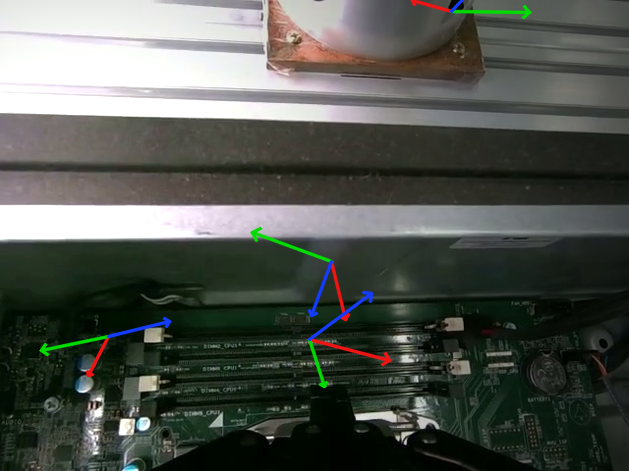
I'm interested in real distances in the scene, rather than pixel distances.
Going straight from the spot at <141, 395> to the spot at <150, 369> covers 1.4cm.
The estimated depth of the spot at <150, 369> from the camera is 18.0cm.
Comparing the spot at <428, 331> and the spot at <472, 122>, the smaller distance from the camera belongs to the spot at <428, 331>.
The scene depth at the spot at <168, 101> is 25.2cm.
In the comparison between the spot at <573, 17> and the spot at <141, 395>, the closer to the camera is the spot at <141, 395>.
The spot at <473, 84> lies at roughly 28.3cm from the camera.
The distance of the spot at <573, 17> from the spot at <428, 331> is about 30.0cm.
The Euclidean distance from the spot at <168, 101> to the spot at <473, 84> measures 21.6cm.
